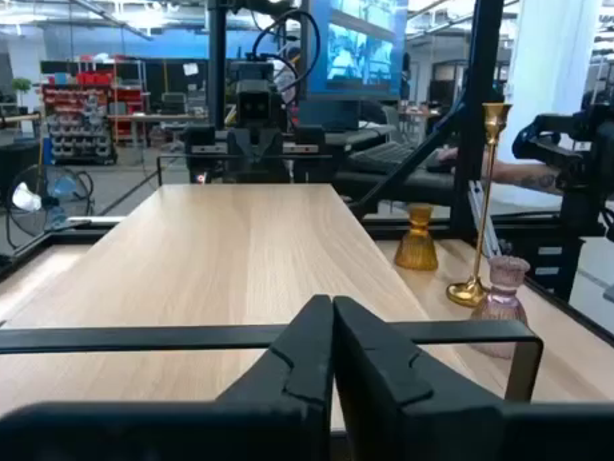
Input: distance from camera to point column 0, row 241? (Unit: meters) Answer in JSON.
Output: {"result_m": 2.41}
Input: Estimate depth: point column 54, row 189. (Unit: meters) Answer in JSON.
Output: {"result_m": 2.91}
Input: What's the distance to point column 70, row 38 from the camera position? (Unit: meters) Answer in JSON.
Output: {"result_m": 3.68}
